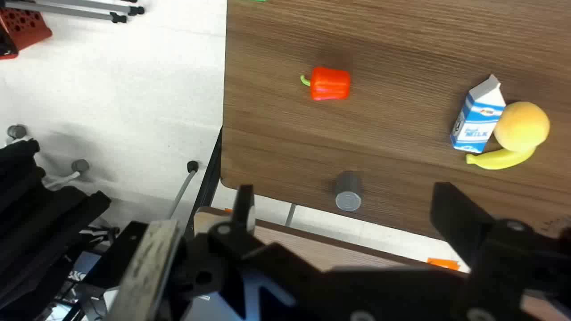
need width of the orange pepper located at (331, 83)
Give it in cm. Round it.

5 cm

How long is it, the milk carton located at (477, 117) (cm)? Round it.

10 cm

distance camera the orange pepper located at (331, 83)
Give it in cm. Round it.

47 cm

